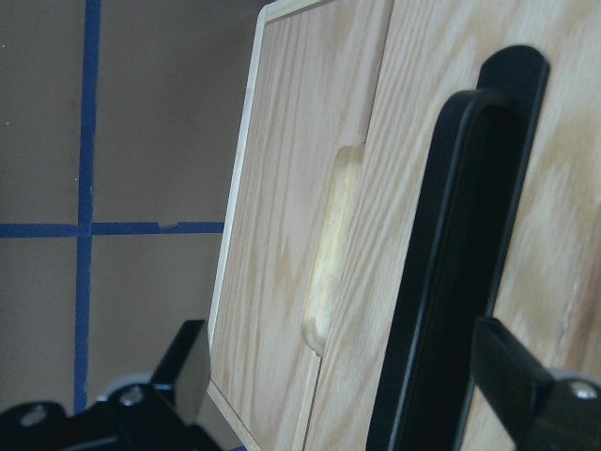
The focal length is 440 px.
true distance point column 258, row 195 to point column 153, row 194:
8.6 centimetres.
real distance point column 334, row 389 to point column 169, row 61:
26.4 centimetres.
measured depth of point column 258, row 195:
34.0 centimetres.
spatial distance point column 88, row 359 to point column 516, row 177:
33.9 centimetres.
point column 516, row 177 range from camera:
17.0 centimetres.
